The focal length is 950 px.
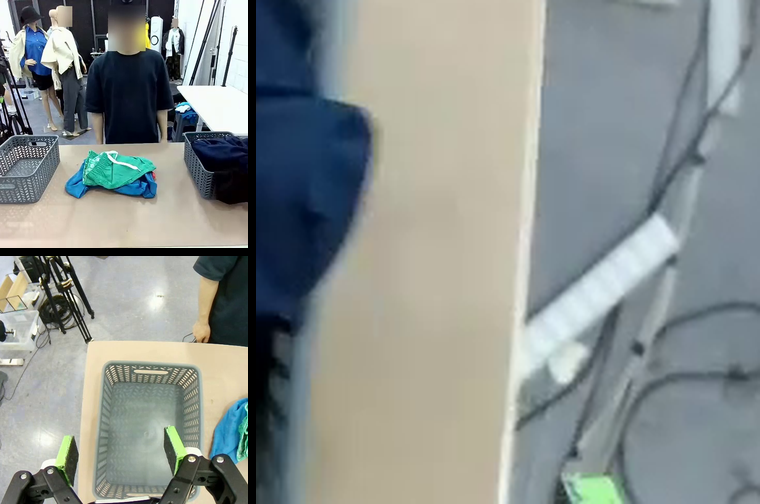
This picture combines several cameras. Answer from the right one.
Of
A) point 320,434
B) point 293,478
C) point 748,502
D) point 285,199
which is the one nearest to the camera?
point 285,199

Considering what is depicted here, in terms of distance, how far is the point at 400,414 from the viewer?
0.453 meters

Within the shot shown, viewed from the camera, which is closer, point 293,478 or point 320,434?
point 293,478

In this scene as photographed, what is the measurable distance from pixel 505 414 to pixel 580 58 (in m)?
1.042

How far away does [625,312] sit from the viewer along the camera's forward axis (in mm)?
1430

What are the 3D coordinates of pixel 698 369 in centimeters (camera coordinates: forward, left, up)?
(145.8, -30.0, -17.9)

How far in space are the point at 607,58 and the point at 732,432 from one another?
0.611 metres

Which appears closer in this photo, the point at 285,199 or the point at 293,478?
the point at 285,199

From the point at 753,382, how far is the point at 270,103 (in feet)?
4.300

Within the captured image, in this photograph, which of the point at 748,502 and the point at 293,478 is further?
the point at 748,502

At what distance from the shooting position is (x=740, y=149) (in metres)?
1.496

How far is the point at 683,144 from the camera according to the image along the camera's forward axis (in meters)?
1.469

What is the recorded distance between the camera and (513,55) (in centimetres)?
47.7

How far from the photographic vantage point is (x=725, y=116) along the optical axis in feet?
4.894

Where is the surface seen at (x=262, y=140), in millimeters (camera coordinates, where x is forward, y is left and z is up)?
(276, 72, 34)

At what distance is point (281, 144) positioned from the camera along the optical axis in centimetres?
27.8

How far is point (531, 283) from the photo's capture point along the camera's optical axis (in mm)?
1395

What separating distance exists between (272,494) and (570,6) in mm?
1220

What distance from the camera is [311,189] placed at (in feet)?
0.923

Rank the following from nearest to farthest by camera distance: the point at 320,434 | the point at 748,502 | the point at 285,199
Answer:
the point at 285,199
the point at 320,434
the point at 748,502

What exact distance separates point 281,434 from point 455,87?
0.215m

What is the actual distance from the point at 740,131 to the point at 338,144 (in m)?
1.291

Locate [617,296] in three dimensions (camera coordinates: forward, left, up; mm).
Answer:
(1412, -165, -65)
